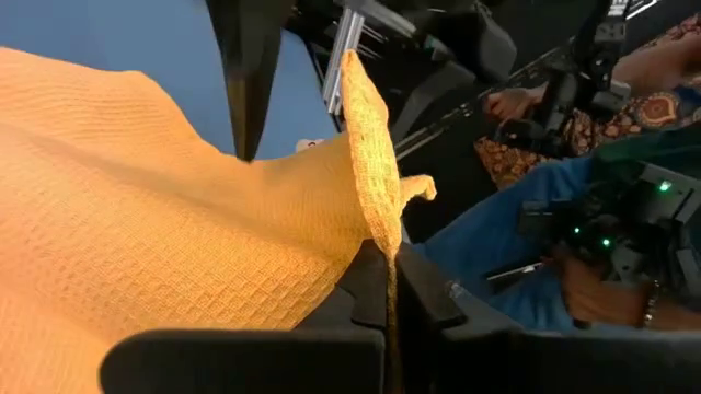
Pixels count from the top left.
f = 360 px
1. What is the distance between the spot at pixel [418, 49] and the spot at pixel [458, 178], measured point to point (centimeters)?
191.4 centimeters.
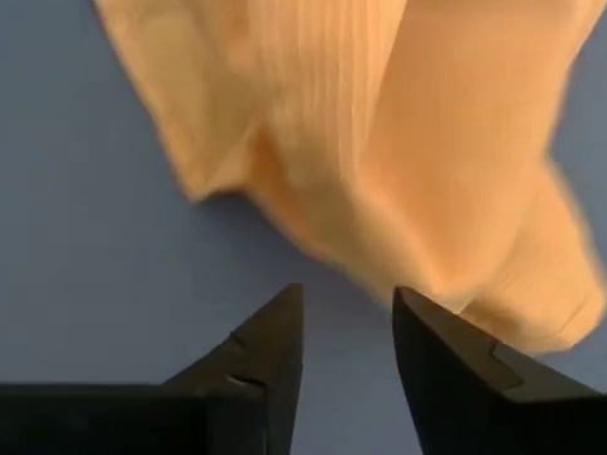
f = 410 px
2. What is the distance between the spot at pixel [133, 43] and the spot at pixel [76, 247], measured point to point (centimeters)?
10.9 centimeters.
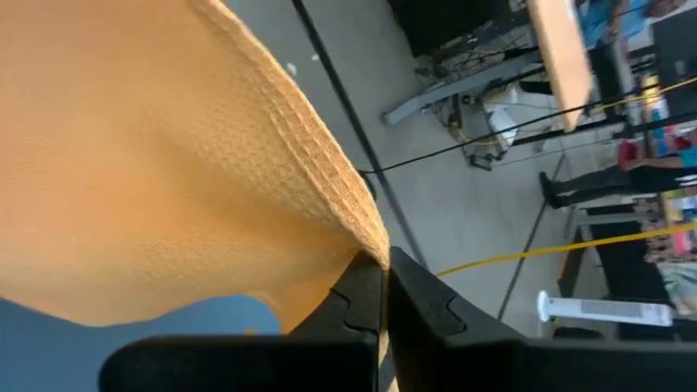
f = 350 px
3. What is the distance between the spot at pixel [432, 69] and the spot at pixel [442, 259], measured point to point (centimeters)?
130.4 centimeters.
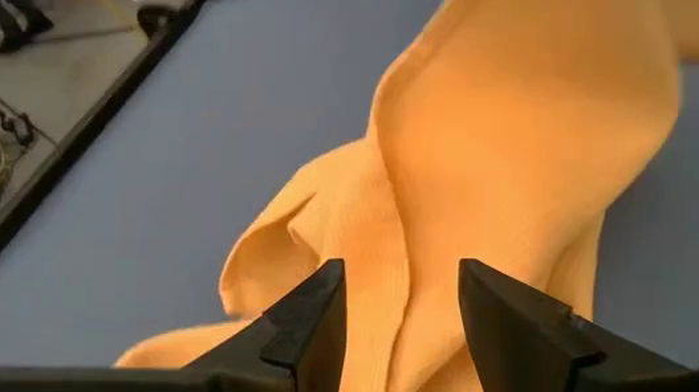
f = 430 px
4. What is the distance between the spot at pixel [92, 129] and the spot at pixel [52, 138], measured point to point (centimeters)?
234.4 centimeters.
